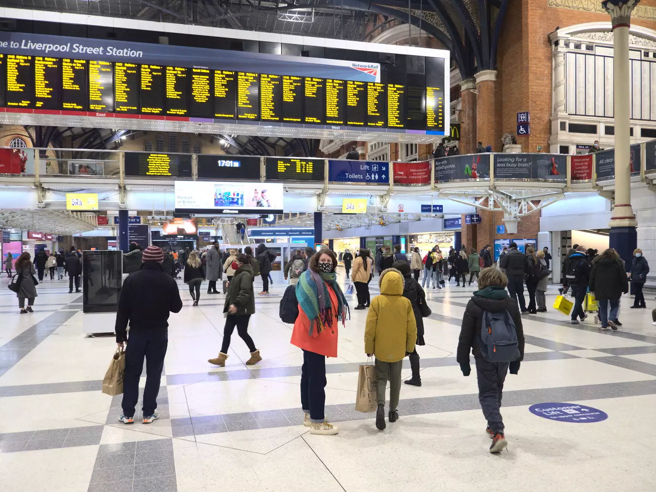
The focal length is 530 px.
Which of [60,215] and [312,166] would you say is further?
[60,215]

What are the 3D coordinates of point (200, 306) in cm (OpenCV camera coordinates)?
(-352, 165, 1446)

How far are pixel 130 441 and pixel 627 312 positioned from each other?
475 inches

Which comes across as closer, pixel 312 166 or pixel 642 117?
pixel 312 166

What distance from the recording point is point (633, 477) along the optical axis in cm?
355

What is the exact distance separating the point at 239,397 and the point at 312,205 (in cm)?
1511

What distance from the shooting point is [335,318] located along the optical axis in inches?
178

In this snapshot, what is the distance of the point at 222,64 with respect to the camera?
55.4ft

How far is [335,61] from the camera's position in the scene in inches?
701

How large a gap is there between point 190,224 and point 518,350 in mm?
32273

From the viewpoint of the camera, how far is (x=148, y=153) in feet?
57.1

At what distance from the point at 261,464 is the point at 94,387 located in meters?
3.06

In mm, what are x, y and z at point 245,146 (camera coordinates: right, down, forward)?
(-8375, -10081, 53257)

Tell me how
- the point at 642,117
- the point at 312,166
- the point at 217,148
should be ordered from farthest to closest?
the point at 217,148
the point at 642,117
the point at 312,166

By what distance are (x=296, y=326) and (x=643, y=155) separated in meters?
16.5

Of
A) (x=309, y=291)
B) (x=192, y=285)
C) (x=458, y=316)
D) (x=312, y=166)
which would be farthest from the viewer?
(x=312, y=166)

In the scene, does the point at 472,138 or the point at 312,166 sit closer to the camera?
the point at 312,166

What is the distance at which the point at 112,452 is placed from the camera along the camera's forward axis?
4.00m

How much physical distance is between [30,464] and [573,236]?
72.4 feet

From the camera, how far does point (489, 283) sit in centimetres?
418

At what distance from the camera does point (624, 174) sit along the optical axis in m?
14.2

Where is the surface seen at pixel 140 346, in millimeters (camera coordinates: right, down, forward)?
(-1637, 875, 4575)

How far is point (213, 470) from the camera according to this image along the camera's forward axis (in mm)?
3674
